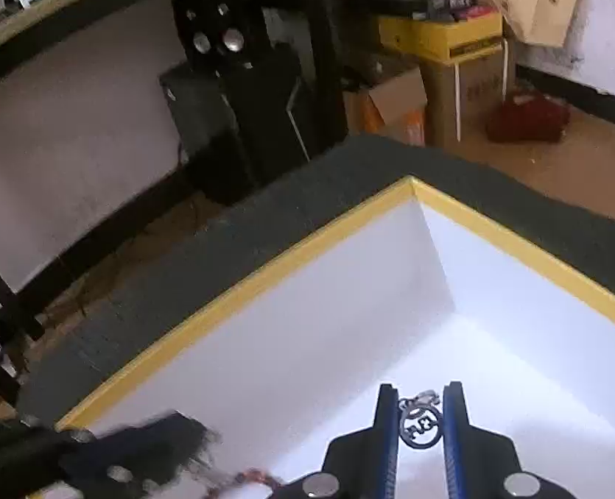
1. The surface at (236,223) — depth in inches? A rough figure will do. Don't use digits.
Nineteen inches
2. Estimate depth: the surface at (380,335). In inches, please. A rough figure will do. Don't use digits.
Thirteen inches
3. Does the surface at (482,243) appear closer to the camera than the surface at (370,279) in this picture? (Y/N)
Y
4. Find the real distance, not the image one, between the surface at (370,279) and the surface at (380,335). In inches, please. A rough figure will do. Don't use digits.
Two inches
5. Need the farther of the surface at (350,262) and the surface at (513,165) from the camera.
The surface at (513,165)
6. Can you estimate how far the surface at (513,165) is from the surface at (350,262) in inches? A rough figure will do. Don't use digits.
Forty-two inches
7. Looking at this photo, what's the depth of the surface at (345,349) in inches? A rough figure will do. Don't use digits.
Thirteen inches
